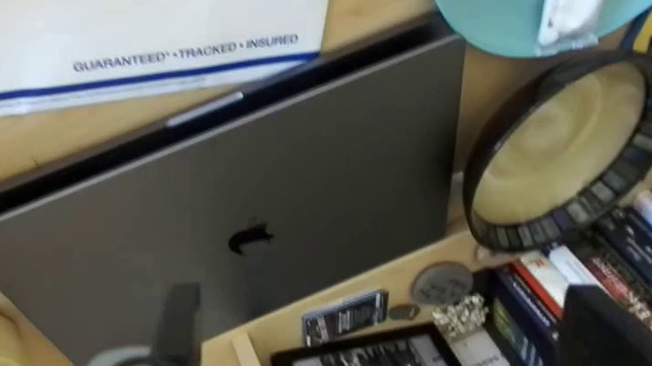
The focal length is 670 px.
Where along the depth axis is the lid near x=222, y=193, counting from the camera? Tell me briefly. -> The lid near x=222, y=193 sits about 49.3cm away.
Give me a length estimate for the lid near x=222, y=193. Tell me briefly. -> I make the lid near x=222, y=193 about 36.8cm.
